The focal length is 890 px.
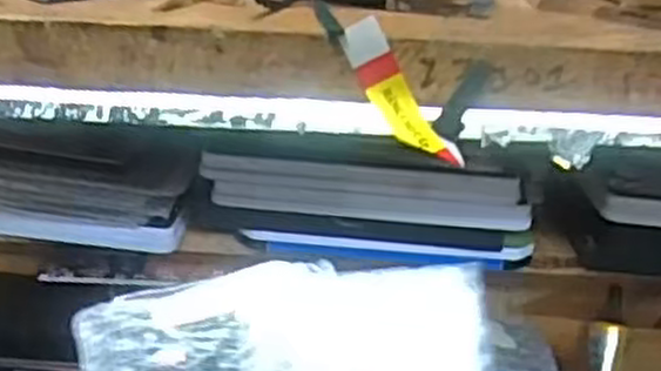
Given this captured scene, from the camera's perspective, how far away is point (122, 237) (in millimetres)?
499

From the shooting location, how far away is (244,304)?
30.2cm

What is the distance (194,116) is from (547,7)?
11.2 centimetres

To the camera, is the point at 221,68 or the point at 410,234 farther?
the point at 410,234

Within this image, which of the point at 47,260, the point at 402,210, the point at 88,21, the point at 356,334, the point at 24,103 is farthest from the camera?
the point at 47,260

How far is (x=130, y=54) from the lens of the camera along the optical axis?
0.210 m

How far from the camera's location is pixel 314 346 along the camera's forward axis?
0.299 m

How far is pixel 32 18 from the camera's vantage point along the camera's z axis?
20.6 cm

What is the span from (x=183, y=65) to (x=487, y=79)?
2.89 inches

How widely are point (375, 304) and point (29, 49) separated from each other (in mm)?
156

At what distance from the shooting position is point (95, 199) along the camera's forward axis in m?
0.482

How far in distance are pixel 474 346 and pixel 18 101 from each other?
0.581 ft

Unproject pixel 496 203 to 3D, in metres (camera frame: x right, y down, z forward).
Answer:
(0.091, 0.010, 0.497)

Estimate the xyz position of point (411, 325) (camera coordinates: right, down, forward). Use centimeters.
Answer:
(2.8, 4.9, 31.5)

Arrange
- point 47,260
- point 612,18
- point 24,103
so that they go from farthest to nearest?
point 47,260 > point 24,103 > point 612,18

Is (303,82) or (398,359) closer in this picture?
(303,82)

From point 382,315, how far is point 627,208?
0.249 metres

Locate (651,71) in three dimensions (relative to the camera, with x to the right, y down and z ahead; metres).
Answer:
(0.077, -0.028, 0.219)

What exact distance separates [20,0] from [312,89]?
76 millimetres

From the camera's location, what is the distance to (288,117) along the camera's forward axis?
287 millimetres

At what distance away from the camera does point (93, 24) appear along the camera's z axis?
20.7 centimetres

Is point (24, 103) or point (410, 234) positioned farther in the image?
point (410, 234)

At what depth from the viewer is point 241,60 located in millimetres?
212
